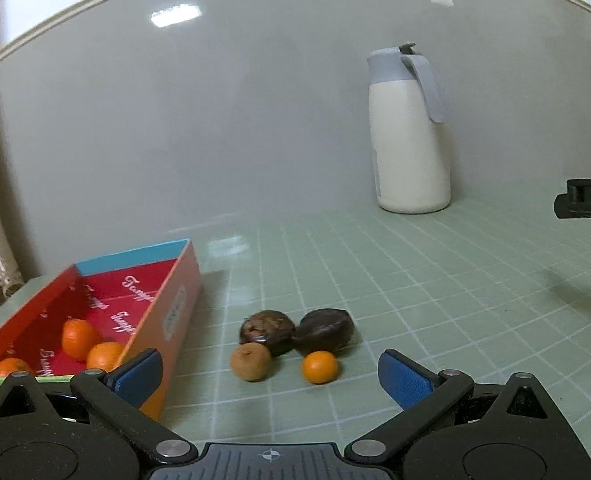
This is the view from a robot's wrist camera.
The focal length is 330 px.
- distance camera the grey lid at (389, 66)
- 435 mm
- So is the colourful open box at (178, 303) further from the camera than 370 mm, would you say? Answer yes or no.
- no
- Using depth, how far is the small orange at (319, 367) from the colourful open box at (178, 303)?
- 140 mm
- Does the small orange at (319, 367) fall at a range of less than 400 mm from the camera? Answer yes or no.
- yes
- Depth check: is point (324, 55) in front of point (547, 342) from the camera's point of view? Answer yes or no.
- no
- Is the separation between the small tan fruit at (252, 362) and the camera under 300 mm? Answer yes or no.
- yes
